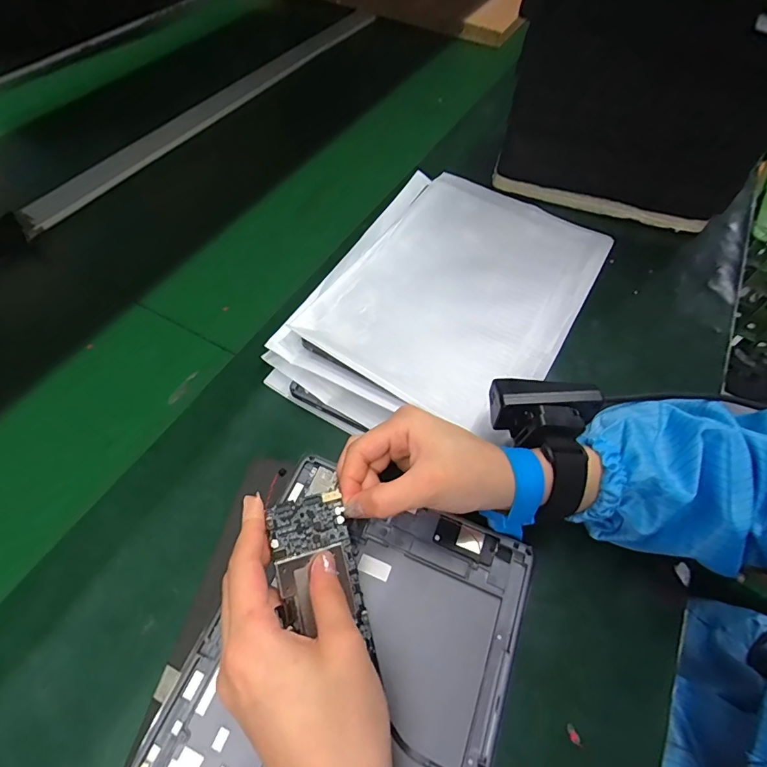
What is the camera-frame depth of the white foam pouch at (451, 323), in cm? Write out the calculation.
Opposite edges: (348, 265), (550, 370)
True size across the view ≈ 21.4 cm
Apparent size = √((550 - 348)² + (370 - 265)²) = 228 px
Focal length ≈ 440 px
Distance from the camera = focal length × true size / apparent size = 440 × 21.4 / 228 = 41.3 cm
